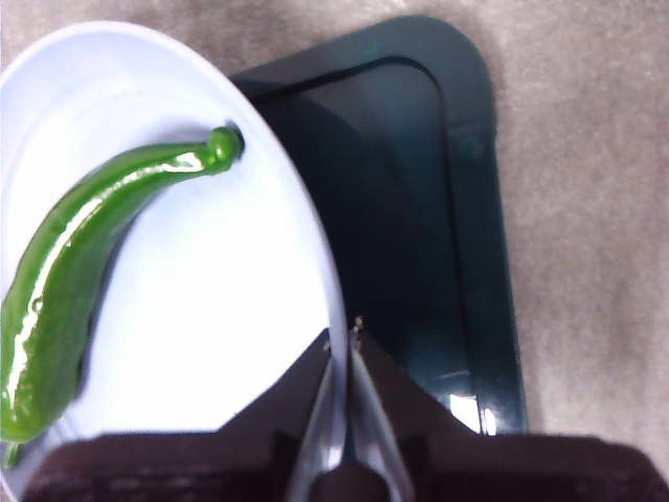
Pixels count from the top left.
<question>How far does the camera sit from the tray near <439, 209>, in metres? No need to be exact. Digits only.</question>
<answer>0.14</answer>
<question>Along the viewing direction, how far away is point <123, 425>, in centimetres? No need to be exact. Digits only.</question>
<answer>19</answer>
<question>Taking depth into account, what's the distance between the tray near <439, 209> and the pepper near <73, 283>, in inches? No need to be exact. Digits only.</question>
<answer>5</answer>
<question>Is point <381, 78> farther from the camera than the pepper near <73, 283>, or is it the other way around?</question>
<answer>pepper near <73, 283></answer>
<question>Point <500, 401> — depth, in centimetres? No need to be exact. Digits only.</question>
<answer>13</answer>
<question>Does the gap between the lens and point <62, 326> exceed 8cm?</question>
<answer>yep</answer>
